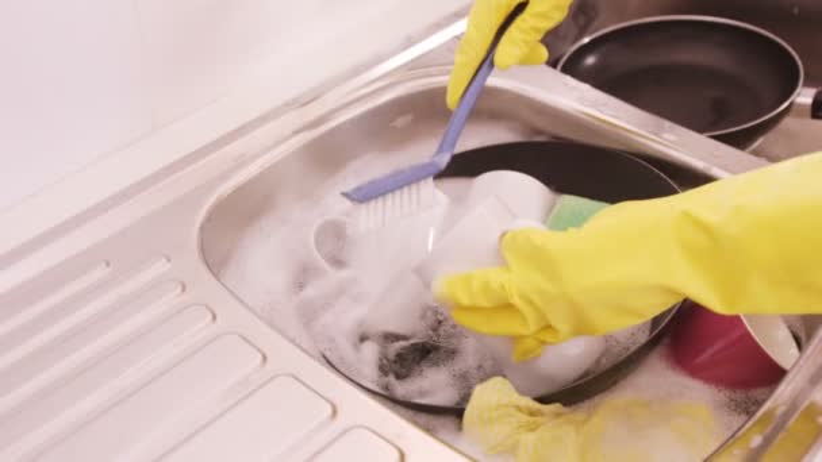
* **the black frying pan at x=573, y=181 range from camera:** 99.1 cm
